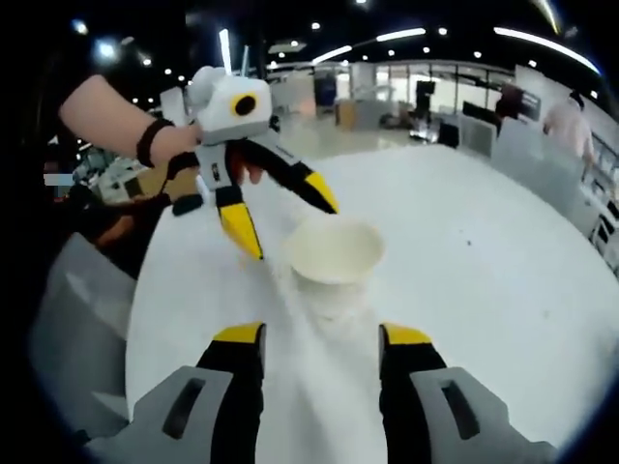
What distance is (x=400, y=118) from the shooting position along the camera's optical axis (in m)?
4.579

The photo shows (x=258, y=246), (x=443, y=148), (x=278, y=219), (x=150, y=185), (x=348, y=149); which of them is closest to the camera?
(x=258, y=246)

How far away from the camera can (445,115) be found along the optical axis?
367.5cm

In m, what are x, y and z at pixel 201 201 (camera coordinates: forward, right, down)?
(0.472, -0.312, -0.090)

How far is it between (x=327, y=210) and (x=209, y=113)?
15.5cm

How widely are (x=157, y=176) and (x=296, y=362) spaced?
2.037 m

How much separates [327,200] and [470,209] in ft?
1.260

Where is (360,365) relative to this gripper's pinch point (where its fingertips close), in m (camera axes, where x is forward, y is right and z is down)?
(0.049, 0.029, 0.077)

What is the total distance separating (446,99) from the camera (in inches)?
144.44

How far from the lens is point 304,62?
14.592 ft

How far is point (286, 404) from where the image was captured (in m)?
0.146

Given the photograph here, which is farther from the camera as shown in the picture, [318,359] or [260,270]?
[260,270]

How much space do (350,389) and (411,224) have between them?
29.1 centimetres

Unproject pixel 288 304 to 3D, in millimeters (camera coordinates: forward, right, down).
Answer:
(244, -39, 85)

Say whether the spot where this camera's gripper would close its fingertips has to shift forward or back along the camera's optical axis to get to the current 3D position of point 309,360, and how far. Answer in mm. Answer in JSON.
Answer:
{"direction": "forward", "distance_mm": 58}

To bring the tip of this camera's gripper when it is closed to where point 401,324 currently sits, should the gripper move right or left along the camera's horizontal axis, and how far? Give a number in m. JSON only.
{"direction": "right", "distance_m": 0.082}

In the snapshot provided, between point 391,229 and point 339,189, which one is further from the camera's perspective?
point 339,189

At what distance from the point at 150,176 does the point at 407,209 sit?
6.800 ft

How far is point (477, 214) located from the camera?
14.38 inches

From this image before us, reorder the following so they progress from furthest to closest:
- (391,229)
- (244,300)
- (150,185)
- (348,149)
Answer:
(348,149) > (150,185) > (391,229) > (244,300)

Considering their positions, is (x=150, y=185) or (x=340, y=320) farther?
(x=150, y=185)

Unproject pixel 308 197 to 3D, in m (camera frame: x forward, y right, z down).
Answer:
(0.213, -0.013, -0.040)

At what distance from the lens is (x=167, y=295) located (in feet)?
0.827

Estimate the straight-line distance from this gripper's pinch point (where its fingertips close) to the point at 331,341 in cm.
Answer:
9.5

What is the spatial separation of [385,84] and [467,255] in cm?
592.8

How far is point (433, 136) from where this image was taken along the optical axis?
396.3cm

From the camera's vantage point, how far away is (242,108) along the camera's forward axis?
0.160 metres
